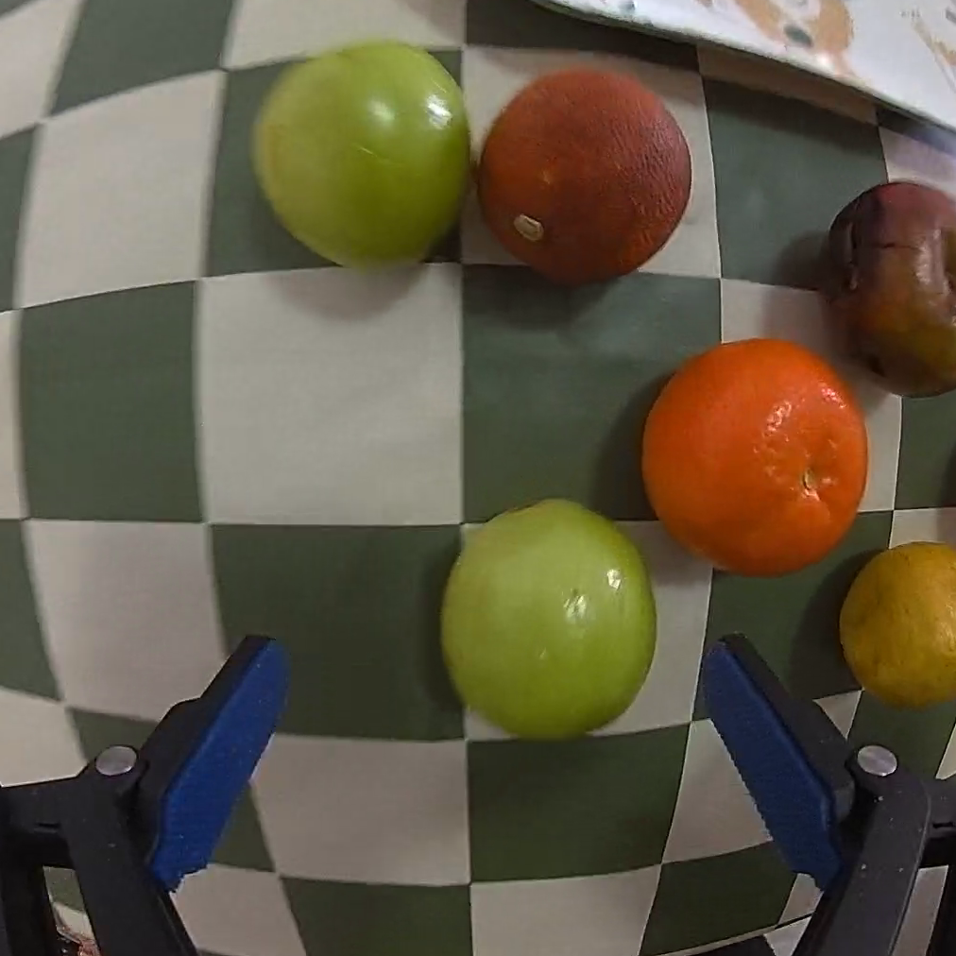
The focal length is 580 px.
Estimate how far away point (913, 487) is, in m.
0.17
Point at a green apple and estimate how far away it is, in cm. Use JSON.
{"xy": [547, 619], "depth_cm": 12.8}
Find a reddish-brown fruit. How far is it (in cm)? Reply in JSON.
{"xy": [584, 171], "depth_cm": 10.5}
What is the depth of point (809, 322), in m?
0.16
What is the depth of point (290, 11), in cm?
13.1
